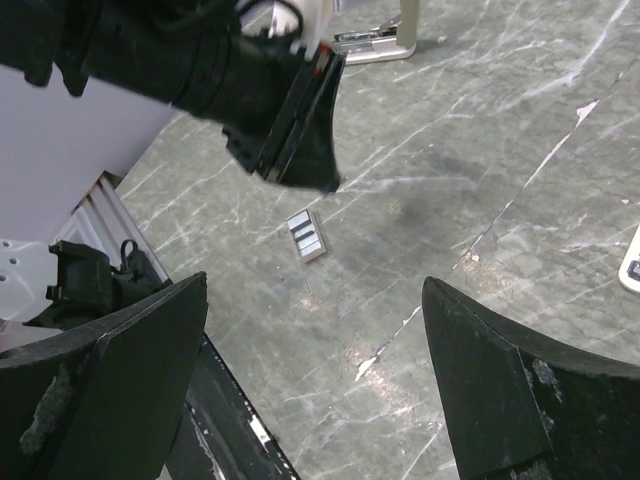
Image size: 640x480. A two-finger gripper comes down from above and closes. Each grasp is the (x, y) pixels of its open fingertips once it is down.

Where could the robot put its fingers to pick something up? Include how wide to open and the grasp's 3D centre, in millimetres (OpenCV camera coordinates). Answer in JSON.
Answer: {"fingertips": [[298, 208], [317, 265]], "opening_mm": 75, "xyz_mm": [-21, -2, 434]}

